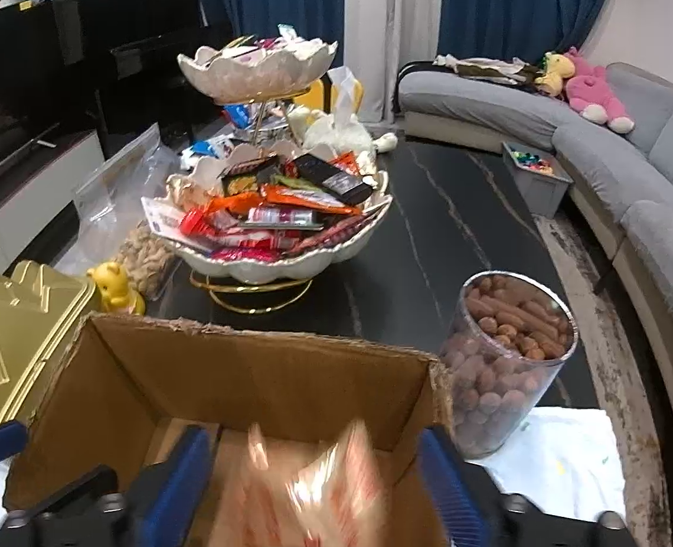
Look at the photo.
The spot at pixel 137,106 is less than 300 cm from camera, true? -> Yes
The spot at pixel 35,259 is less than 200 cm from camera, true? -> Yes
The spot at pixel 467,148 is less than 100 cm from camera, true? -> No
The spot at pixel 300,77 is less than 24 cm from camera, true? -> No
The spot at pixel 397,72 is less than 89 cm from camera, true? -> No
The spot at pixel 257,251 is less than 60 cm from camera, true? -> Yes
